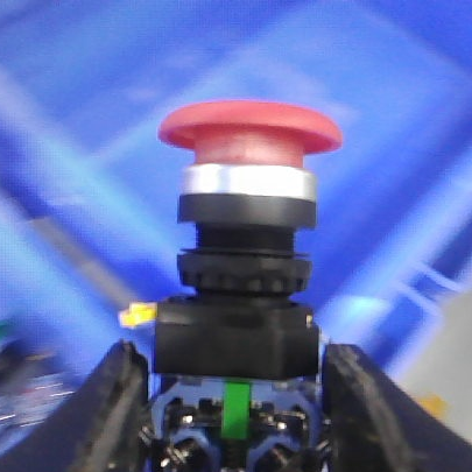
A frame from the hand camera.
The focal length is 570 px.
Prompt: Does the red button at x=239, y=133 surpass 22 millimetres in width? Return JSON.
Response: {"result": false}

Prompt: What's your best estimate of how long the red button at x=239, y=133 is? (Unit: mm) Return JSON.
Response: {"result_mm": 36}

